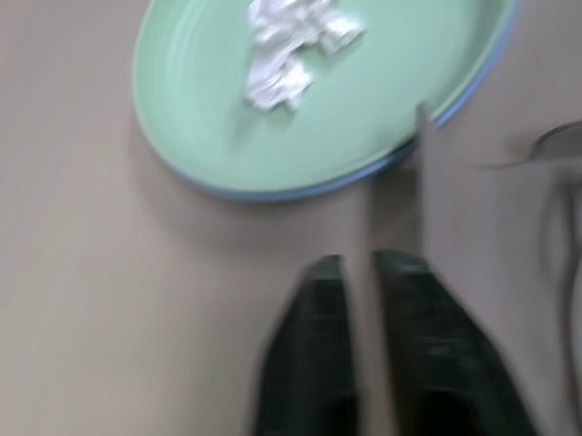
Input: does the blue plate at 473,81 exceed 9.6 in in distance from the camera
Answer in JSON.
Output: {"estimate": false}
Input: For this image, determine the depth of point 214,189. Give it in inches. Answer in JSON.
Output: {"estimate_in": 8.1}
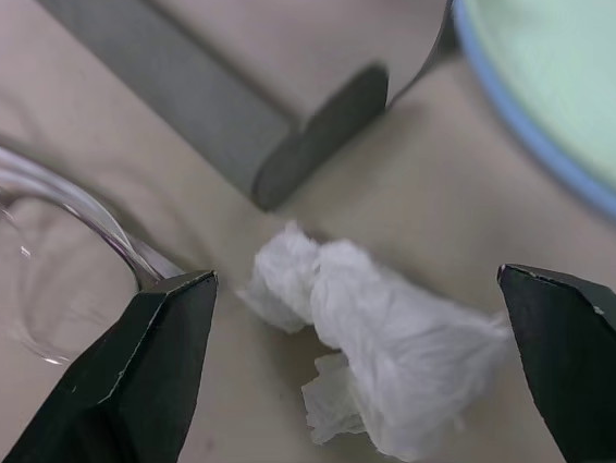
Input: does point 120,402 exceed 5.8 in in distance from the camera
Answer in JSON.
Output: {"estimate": false}
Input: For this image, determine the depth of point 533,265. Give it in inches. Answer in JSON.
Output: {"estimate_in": 5.1}
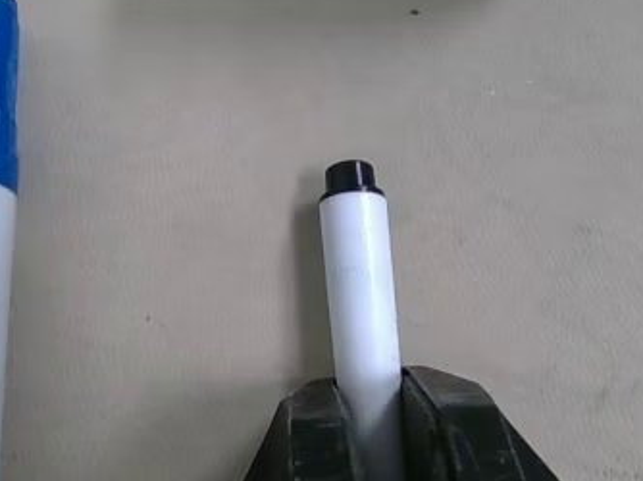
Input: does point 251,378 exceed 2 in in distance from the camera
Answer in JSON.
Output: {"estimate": true}
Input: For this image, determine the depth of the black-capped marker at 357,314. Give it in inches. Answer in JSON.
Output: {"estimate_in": 3.9}
